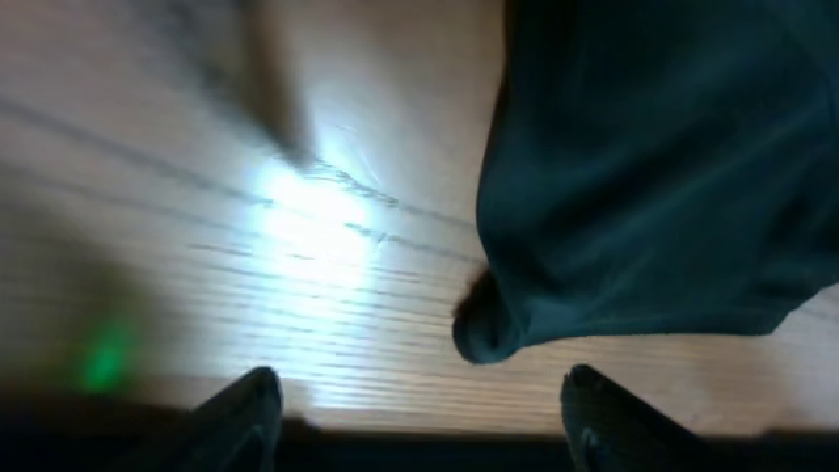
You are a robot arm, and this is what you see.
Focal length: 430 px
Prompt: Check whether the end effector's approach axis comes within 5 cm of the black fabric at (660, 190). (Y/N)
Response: N

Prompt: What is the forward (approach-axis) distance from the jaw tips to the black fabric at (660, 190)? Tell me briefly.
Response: About 6.7 cm.

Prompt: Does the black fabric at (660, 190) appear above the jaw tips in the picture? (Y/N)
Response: Y.

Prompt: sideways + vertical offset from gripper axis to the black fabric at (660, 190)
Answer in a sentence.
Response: It's 8.2 cm right and 2.3 cm up.

